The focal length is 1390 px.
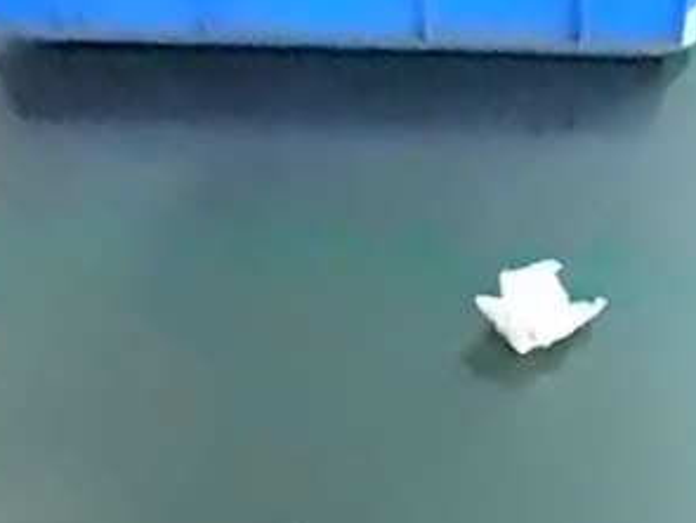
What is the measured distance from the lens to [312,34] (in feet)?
3.597

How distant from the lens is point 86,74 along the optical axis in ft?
3.764

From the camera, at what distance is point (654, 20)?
1.026 m

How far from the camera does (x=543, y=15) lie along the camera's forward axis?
1.017 m

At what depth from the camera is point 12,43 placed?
1151 millimetres

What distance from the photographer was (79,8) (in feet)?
3.637

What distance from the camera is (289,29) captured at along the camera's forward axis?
1.100 m

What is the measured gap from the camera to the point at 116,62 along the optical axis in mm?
1142

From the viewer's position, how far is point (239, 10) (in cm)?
109.4
